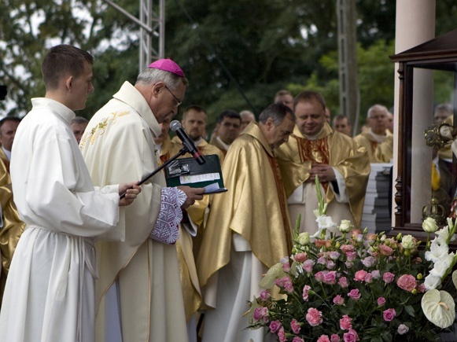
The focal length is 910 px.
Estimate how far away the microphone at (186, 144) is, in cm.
439.5
